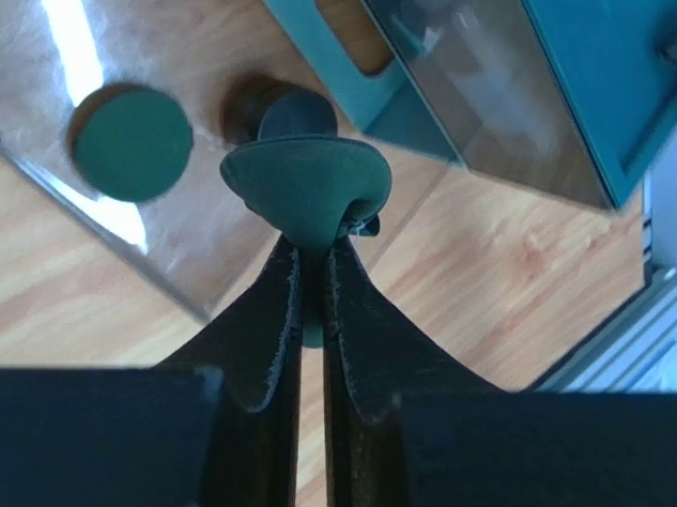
Prompt: What's the green disc's width?
[A] 10.1 cm
[B] 5.2 cm
Response: B

Prompt: Based on this photo, what's the distance between the green disc at (134, 142) and the dark green puff at (307, 183)?
[A] 18.7 cm
[B] 12.3 cm
Response: A

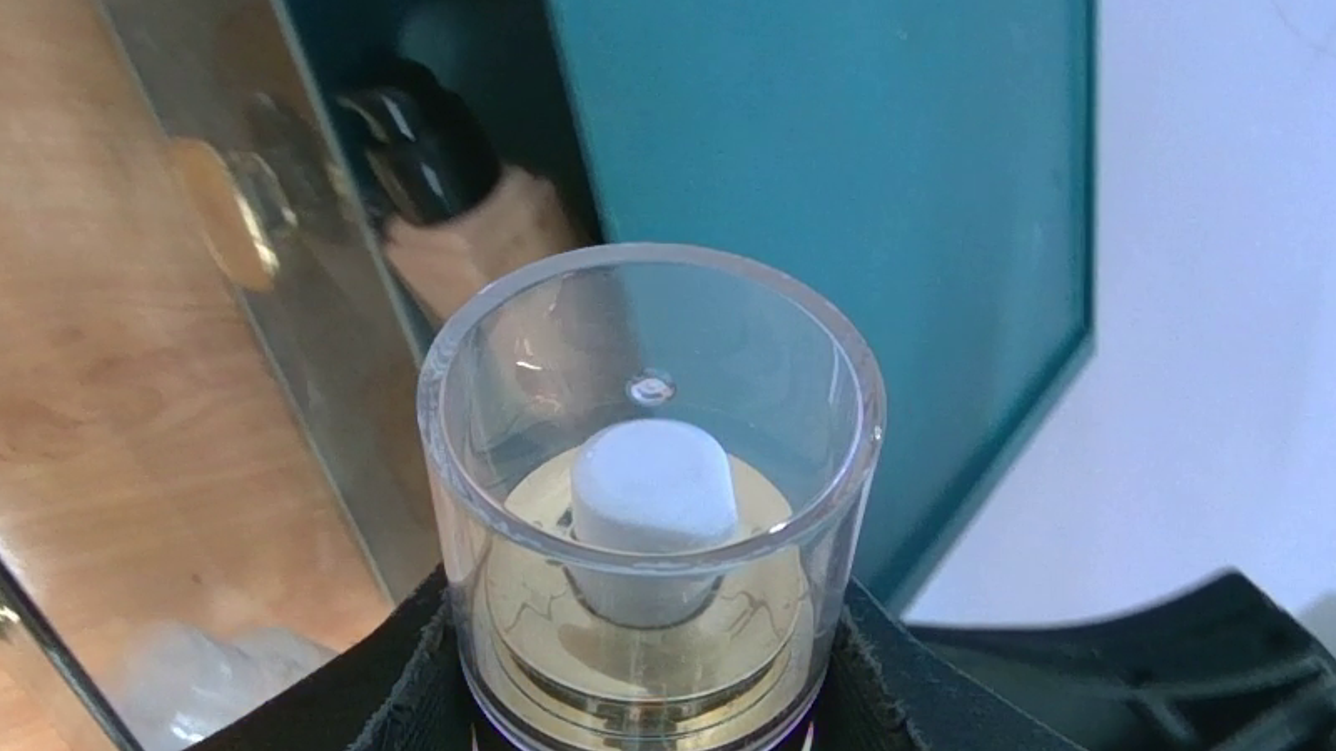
Prompt: What's the black cap's width? (Unit: centimeters)
Response: 2.5 cm

Prompt: Based on this photo, what's the distance between the black cap at (456, 191) and the bottle at (652, 453)?
[A] 30.1 cm
[B] 14.3 cm
Response: B

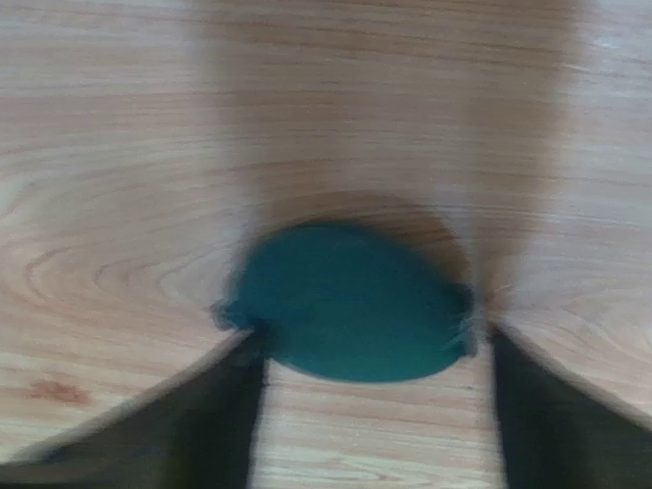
Prompt: What's the dark green round puff's width?
[A] 25.1 cm
[B] 5.7 cm
[C] 52.8 cm
[D] 11.9 cm
Response: B

